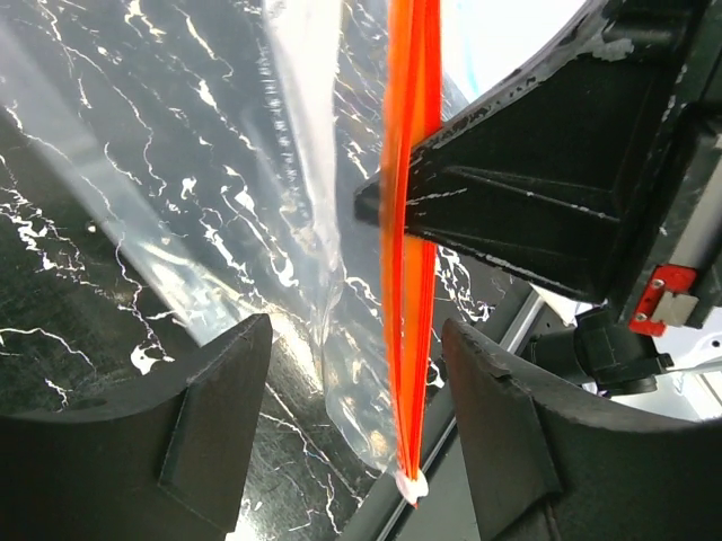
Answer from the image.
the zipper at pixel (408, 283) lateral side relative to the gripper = right
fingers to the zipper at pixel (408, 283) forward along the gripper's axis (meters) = 0.012
